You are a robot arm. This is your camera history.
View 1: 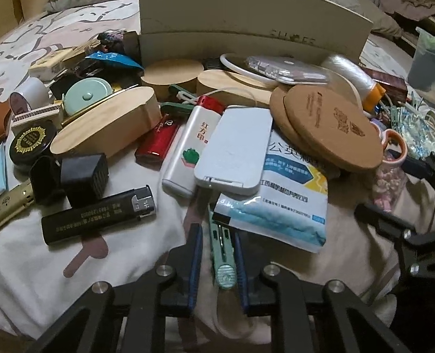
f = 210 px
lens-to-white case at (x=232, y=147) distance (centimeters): 13
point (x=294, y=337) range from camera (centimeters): 5
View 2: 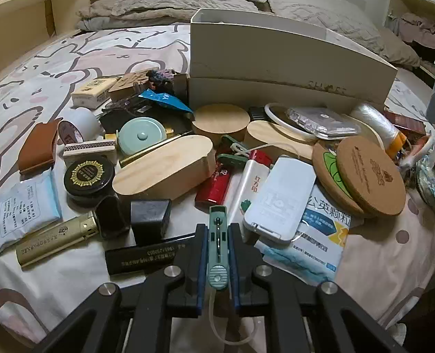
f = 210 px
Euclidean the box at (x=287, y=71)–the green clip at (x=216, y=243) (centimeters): 22
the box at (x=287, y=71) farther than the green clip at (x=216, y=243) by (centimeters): 12
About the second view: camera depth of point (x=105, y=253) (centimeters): 13
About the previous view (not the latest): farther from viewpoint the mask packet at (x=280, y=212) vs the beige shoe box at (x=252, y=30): beige shoe box
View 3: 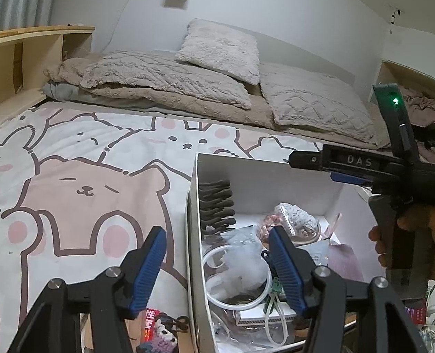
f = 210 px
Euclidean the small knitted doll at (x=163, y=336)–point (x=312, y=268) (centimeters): 16
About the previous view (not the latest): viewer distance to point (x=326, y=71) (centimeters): 22
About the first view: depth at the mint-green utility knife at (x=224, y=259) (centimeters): 10
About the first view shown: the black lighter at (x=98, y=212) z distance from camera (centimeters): 11
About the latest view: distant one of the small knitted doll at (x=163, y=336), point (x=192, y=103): point (x=192, y=103)
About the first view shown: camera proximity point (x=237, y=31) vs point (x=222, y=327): point (x=222, y=327)
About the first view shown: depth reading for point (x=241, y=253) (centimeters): 9
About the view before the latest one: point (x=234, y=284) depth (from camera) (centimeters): 7
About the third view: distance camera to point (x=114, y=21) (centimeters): 83
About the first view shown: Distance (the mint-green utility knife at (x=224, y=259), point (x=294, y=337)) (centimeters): 6
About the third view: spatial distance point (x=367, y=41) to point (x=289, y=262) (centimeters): 174
